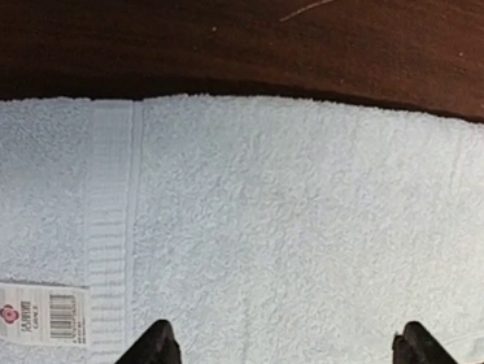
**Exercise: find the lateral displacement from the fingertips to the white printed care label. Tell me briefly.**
It comes to 11.9 centimetres left.

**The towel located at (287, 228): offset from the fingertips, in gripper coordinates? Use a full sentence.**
Move the gripper 0.1 centimetres right, 5.5 centimetres down and 11.4 centimetres forward.

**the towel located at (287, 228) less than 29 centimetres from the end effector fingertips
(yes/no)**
Yes

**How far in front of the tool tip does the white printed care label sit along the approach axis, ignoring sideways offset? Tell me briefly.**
The white printed care label: 5.0 centimetres.

